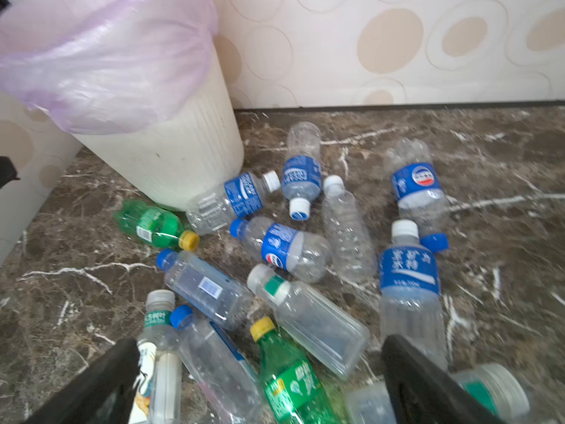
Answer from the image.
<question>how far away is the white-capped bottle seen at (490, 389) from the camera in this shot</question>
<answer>About 26.1cm.</answer>
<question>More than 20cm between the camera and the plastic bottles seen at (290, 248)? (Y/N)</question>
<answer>Y.</answer>
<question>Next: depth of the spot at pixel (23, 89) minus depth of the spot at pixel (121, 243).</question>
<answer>About -24.0cm.</answer>
